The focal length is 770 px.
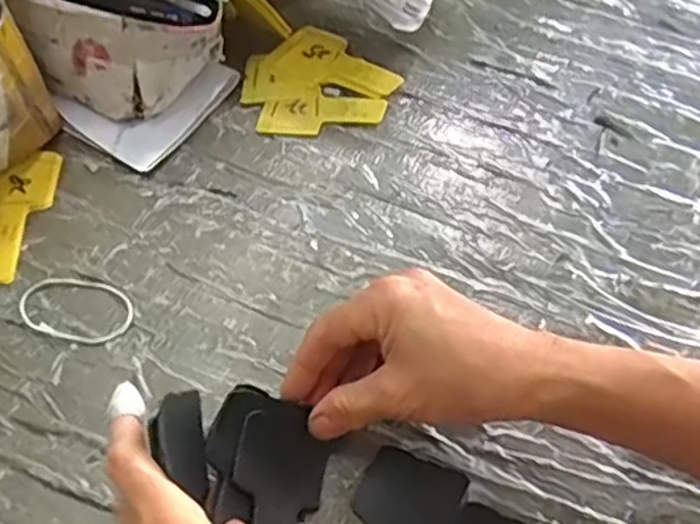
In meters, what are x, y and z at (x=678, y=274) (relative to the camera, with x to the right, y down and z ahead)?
(0.187, 0.007, 0.444)

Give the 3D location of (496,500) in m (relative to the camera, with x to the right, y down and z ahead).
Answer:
(0.071, 0.117, 0.375)

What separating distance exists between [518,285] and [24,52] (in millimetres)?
312

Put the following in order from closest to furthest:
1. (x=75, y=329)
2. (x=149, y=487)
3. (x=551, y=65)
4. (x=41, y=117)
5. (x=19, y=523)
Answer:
(x=149, y=487) → (x=19, y=523) → (x=75, y=329) → (x=41, y=117) → (x=551, y=65)

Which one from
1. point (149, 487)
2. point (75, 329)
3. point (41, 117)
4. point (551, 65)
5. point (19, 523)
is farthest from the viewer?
point (551, 65)

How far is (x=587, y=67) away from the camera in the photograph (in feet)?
1.711

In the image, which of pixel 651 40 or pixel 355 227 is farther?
pixel 651 40

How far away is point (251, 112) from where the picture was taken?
500 mm

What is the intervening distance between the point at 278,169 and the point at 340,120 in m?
0.054

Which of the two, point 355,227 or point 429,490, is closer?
point 429,490

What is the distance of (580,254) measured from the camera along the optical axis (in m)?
0.449

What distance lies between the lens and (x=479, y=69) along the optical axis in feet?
1.719

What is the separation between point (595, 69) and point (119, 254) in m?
0.333

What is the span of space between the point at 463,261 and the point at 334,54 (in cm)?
17.7

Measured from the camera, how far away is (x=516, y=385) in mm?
325

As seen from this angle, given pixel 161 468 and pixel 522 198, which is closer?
pixel 161 468

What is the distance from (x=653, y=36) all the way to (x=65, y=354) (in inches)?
17.21

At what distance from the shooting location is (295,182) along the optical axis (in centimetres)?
47.4

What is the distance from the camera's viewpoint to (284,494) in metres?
0.367

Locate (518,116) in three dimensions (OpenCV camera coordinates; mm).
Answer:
(110, -95, 506)

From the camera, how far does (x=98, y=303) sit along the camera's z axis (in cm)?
42.8

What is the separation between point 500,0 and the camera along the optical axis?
21.87 inches

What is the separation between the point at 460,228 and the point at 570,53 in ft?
0.532
